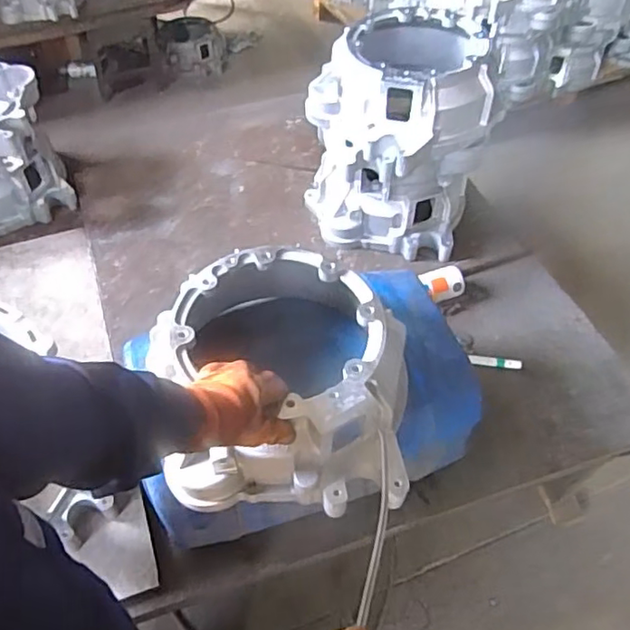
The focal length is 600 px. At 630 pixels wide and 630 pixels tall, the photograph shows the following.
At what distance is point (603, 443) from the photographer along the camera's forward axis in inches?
39.92

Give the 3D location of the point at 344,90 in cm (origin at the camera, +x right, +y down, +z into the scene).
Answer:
(4.9, -39.7, 106.6)

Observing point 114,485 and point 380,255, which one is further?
point 380,255

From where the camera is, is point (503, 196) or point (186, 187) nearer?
point (186, 187)

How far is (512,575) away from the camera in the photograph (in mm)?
1340

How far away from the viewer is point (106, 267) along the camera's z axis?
4.083 feet

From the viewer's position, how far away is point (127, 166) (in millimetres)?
1472

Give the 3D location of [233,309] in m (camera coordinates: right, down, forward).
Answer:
(-0.123, -0.009, 0.892)

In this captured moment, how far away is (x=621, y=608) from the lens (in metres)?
1.311

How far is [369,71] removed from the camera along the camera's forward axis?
1021 millimetres

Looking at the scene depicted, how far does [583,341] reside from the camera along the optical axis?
3.766 feet

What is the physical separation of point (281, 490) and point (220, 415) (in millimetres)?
191

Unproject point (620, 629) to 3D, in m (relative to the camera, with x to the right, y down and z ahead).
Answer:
(0.633, 0.656, 1.285)

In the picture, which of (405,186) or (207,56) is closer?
(405,186)

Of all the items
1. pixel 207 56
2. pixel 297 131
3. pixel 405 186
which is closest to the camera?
pixel 405 186

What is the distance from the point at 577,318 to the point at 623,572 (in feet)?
1.997

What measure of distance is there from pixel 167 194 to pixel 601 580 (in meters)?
1.298

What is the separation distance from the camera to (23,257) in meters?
1.269

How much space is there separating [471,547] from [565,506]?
0.243 meters

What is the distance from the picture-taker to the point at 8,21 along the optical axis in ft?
6.910

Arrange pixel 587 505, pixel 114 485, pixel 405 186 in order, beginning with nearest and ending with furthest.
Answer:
1. pixel 114 485
2. pixel 405 186
3. pixel 587 505

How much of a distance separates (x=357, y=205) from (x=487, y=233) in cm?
30.8

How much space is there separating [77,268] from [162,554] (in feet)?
2.175
